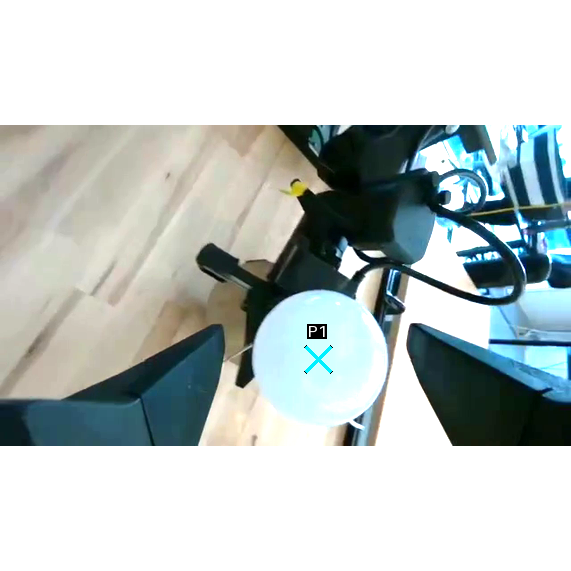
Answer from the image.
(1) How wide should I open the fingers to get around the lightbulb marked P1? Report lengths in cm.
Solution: 6.5
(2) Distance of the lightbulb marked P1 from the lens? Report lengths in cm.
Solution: 13.3
